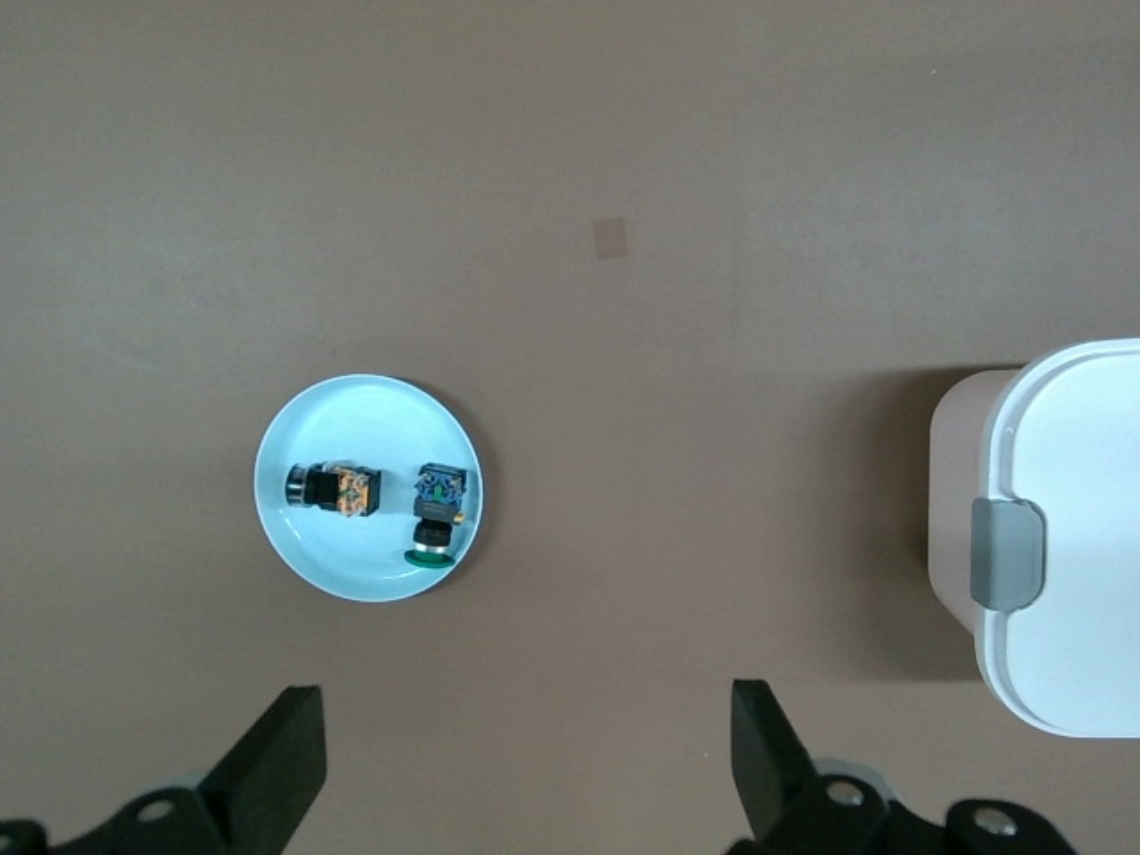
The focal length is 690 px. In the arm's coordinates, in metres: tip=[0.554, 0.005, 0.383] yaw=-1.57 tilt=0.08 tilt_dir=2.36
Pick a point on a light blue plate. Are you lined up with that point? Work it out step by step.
Light blue plate: at (369, 419)
Where the gripper would land: (591, 441)
Offset right in the picture ≈ -0.178 m
Offset up in the picture ≈ 0.020 m
Picture right, in the arm's axes = (cos(yaw), sin(yaw)) = (cos(-1.57), sin(-1.57)) = (0.001, -1.000)
Picture up, in the arm's axes = (-sin(yaw), cos(yaw)) = (1.000, 0.001)
Move = offset right · picture right + offset up · picture up = -0.178 · (0.001, -1.000) + 0.020 · (1.000, 0.001) = (0.020, 0.178) m
Goal = tip + move = (0.554, 0.005) + (0.020, 0.178) = (0.574, 0.183) m
Distance to move = √(0.020² + 0.178²) = 0.179 m
Lined up (within 0.02 m)? 0.179 ≥ 0.02, so no
